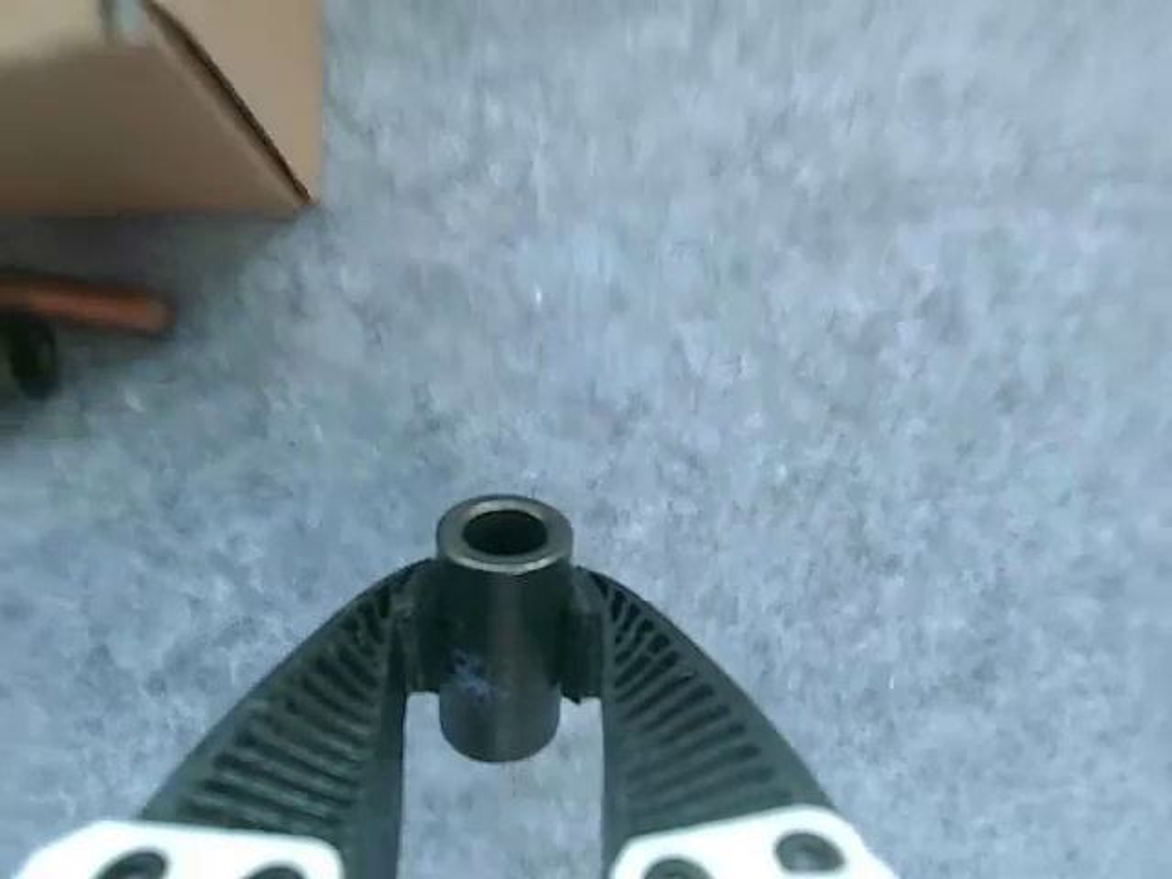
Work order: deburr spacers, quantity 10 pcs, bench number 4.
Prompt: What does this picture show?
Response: A gripper with two black ribbed fingers holds a dark hollow cylinder above a mottled grey-blue surface, with a brown box and other items at the left.

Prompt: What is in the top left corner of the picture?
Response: It is part of a brown cardboard box.

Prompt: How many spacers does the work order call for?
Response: 10 pcs

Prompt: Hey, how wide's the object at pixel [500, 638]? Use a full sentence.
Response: The true width of the object at pixel [500, 638] is 0.6 inches.

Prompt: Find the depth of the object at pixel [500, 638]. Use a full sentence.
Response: The object at pixel [500, 638] lies at roughly 4.3 inches from the camera.

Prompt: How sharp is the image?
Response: Somewhat blurry

